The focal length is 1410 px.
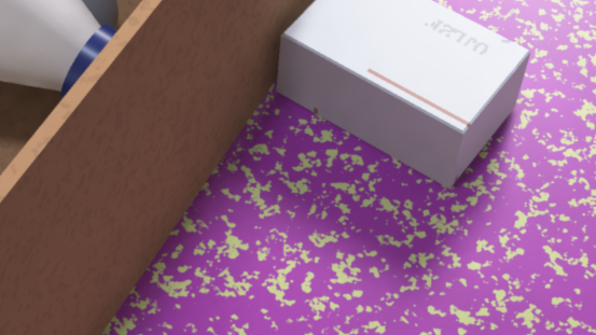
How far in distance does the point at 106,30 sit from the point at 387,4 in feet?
0.368

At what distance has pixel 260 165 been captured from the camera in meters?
0.518

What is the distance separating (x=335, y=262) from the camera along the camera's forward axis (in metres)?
0.494

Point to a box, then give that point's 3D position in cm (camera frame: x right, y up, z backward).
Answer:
[401,72], at (3.7, 3.4, -50.7)

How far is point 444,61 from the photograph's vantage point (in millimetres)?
511

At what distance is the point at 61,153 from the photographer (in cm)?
37.6

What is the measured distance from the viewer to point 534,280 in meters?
0.495

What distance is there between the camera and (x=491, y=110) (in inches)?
20.15

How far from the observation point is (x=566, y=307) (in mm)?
489

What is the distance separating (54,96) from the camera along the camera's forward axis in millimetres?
528

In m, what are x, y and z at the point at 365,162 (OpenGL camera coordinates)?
(0.025, 0.002, -0.522)

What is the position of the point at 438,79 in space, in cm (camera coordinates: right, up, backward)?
(5.0, 3.2, -50.6)
